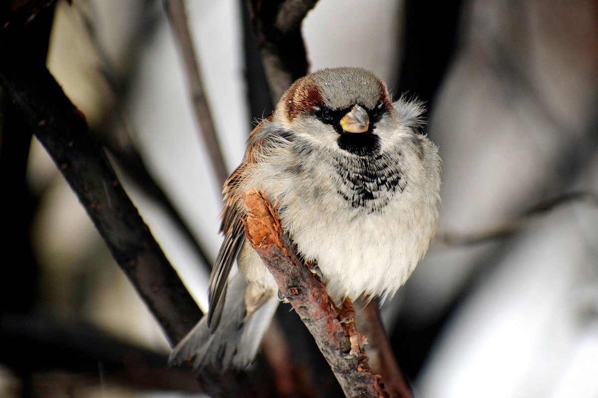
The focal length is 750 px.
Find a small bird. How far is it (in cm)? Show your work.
Position in the image: (322, 206)
Endpoints: (200, 368), (401, 99)
Size in pixels = √((401 - 200)² + (368 - 99)²) = 336 px
Real size ≈ 12.0 cm
Depth = focal length × real size / size in pixels = 750 × 12.0 / 336 = 26.8 cm
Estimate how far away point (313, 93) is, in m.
0.269
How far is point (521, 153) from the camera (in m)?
0.376
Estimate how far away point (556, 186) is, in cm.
36.0
